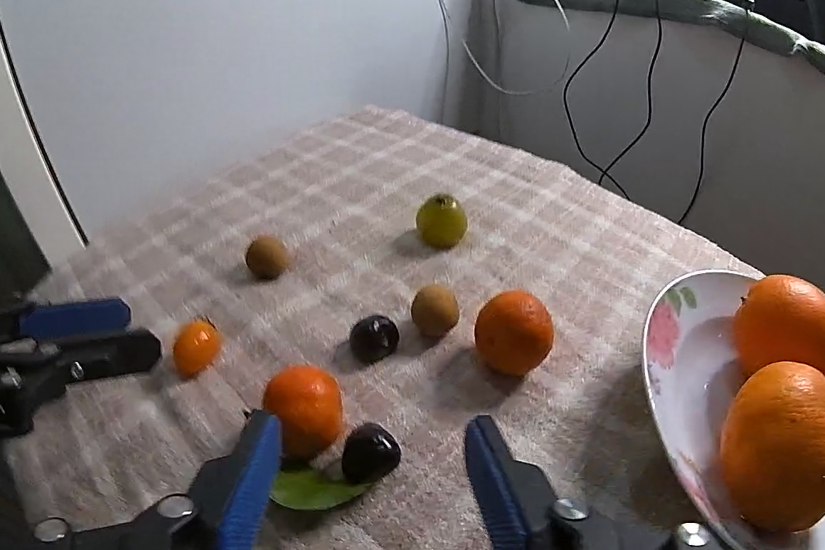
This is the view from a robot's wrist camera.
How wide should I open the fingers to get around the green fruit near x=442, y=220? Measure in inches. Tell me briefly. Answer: roughly 1.3 inches
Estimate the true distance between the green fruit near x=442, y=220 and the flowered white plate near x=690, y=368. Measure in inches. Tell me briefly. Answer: Close to 6.8 inches.
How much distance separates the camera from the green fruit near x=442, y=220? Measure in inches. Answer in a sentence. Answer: Its depth is about 10.7 inches.
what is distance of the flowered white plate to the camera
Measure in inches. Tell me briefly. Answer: Estimated at 7.2 inches.
